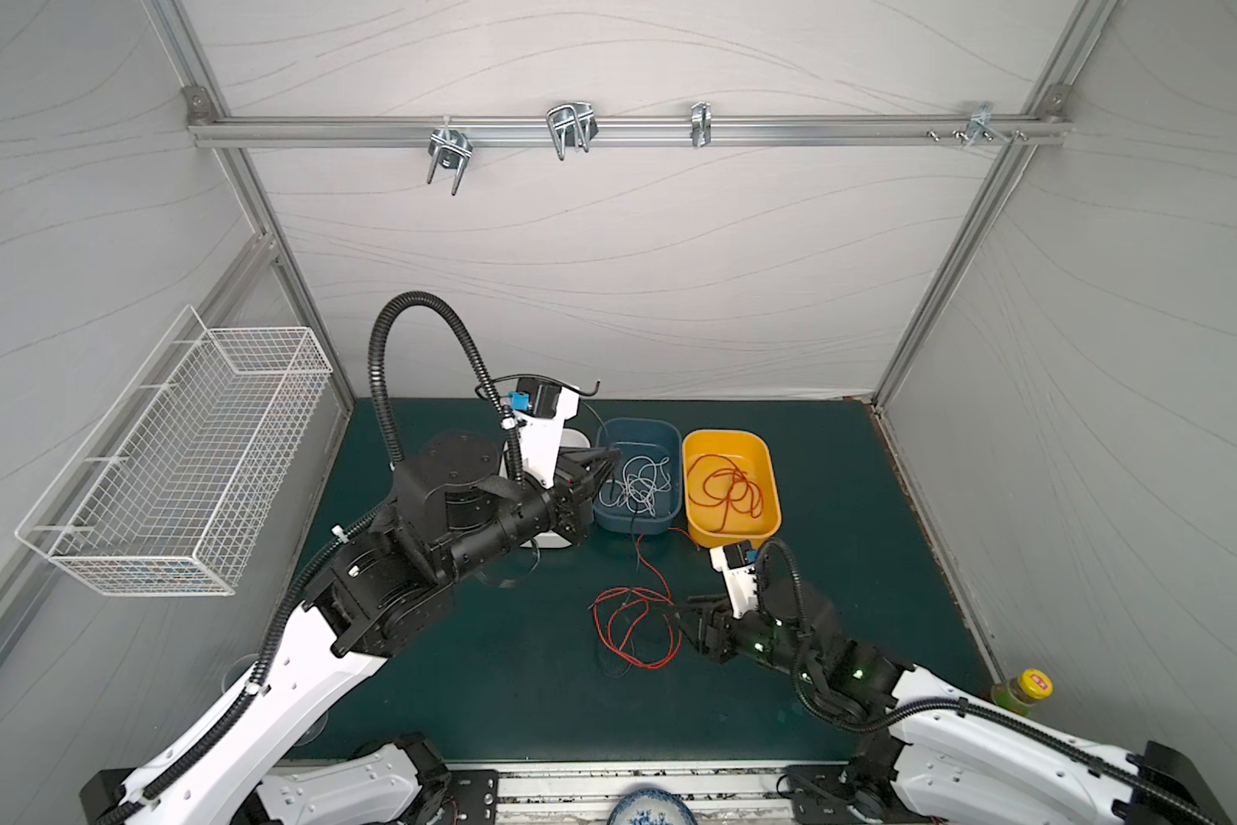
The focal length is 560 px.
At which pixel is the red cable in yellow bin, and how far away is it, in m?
(713, 479), 1.097 m
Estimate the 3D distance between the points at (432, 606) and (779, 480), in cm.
76.1
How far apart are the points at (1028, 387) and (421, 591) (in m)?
0.938
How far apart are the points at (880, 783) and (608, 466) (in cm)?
48.9
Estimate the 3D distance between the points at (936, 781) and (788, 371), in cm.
81.5
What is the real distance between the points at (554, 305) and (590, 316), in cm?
7.6
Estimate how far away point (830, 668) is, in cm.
61.2
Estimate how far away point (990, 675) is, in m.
0.878
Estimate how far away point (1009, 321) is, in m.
0.905
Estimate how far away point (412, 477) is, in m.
0.391
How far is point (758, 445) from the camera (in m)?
1.083
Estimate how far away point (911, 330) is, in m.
1.123
